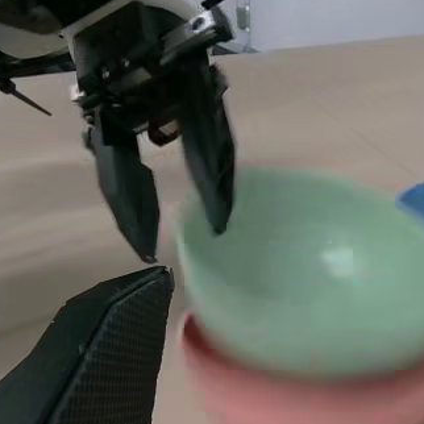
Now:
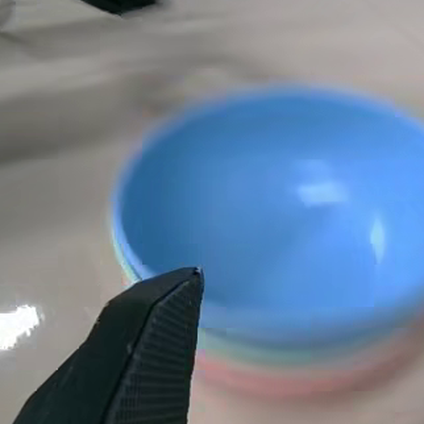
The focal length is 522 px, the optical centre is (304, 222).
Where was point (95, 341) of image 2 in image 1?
on the gripper
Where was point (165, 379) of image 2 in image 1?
on the gripper
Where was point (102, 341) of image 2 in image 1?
on the gripper
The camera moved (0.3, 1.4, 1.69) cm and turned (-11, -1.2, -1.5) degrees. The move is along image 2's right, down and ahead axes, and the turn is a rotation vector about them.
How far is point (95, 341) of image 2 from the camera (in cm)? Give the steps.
In image 1: it moves with the camera, so can't triangulate
Depth ≈ 7.0 cm
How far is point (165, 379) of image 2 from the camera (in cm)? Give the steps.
In image 1: it moves with the camera, so can't triangulate
Depth ≈ 7.7 cm
